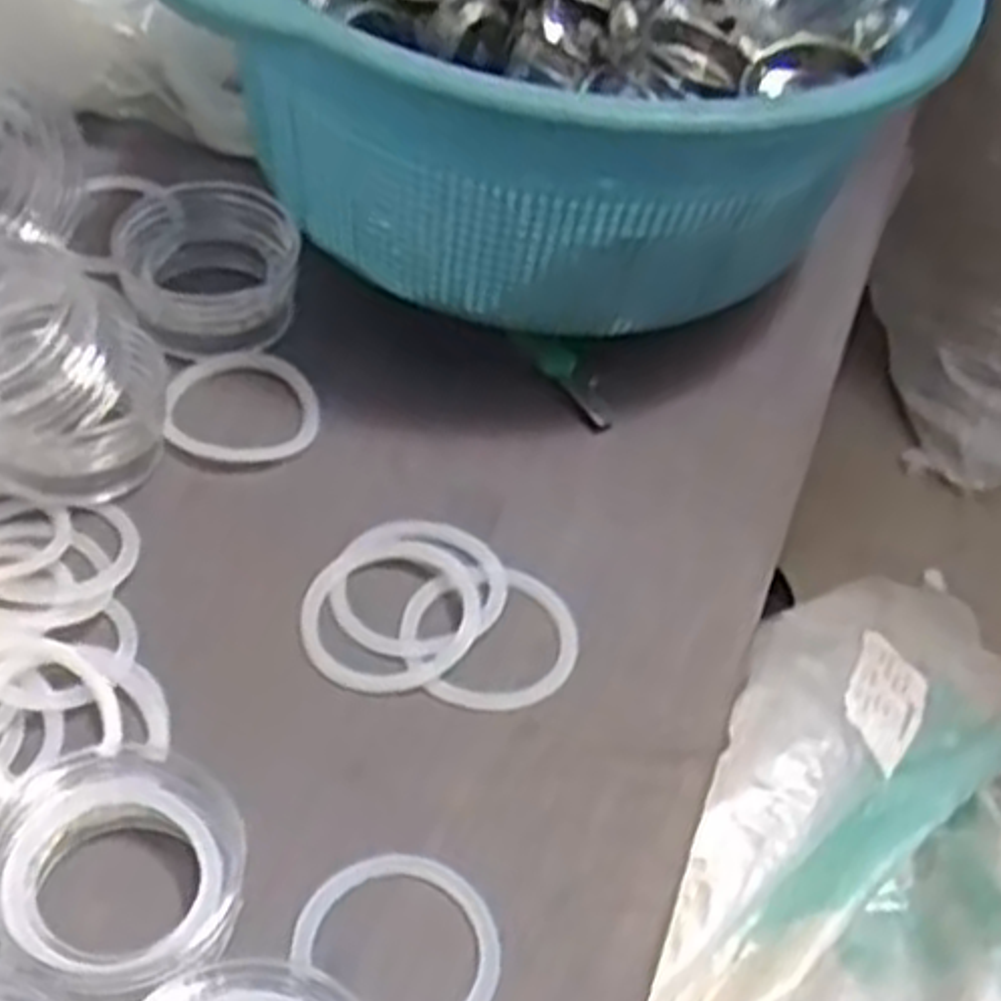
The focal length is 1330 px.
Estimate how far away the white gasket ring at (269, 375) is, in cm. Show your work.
Edge pixels: (164, 414), (321, 414)
Physical span ≈ 5.7 cm
Apparent span = 321 − 164 = 157 px
Depth = focal length × physical span ÷ apparent span = 1330 × 5.7 ÷ 157 = 48.3 cm
